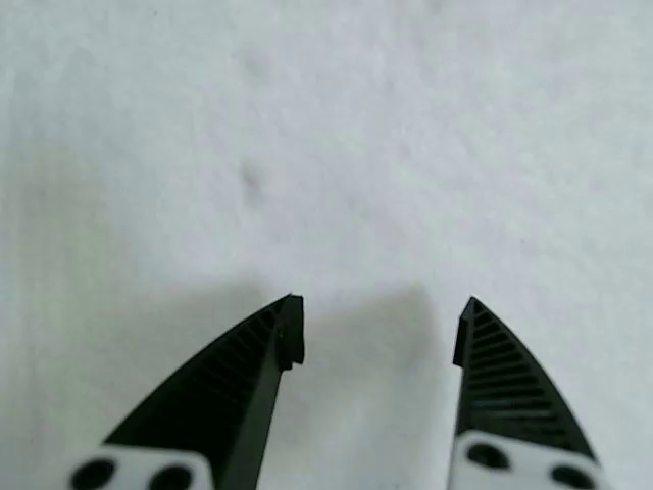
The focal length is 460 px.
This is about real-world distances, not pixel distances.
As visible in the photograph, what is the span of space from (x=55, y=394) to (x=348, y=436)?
3.68 inches

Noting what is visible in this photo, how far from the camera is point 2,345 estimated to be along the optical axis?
150 millimetres

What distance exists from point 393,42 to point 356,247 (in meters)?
0.066

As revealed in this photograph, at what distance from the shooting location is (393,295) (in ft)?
0.450

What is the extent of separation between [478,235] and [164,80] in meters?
0.113

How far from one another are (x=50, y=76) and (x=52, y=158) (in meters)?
0.030

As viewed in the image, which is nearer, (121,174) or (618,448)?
(618,448)

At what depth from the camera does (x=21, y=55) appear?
162mm

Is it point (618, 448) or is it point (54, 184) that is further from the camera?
point (54, 184)

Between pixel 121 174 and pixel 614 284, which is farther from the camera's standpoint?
pixel 121 174

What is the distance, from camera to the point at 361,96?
14.6 cm

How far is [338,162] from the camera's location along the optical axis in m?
0.144

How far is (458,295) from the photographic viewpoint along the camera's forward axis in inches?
5.32

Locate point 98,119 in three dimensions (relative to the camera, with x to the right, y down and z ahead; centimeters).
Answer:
(-7.7, -4.2, 15.5)

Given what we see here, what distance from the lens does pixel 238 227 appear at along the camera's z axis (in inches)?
5.72

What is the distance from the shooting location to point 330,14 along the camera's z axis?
150 millimetres

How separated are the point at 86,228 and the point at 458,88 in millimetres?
127

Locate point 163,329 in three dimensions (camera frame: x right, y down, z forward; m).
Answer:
(-0.051, 0.026, 0.144)

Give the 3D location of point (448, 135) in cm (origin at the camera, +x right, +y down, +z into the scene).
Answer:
(3.7, -3.3, 14.1)

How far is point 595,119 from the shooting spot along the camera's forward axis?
0.447 feet

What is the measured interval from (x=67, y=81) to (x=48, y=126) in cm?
1.7
